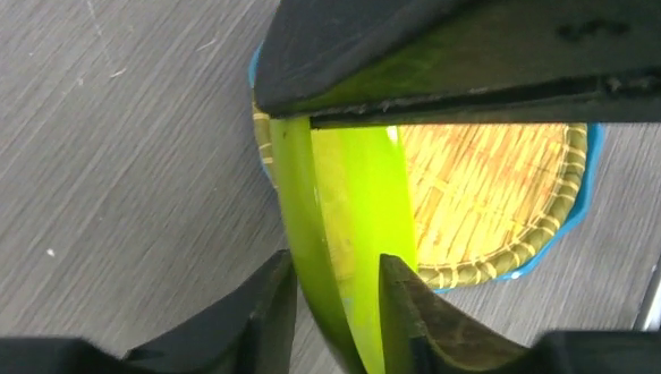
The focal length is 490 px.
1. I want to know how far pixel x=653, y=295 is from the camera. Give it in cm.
28.5 centimeters
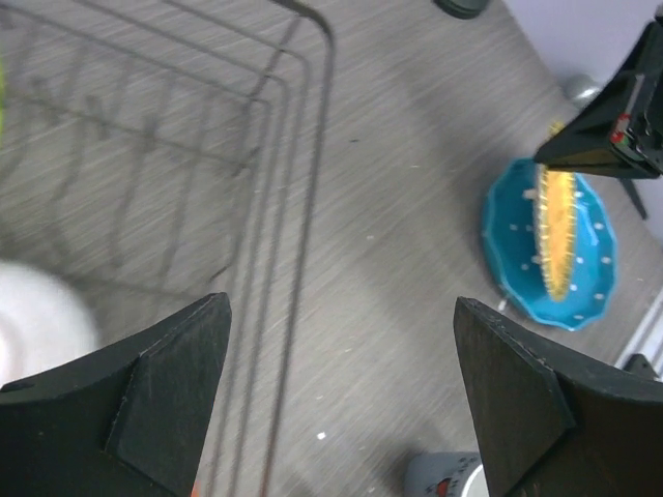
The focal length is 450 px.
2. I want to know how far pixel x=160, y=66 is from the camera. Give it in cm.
36.5 centimeters
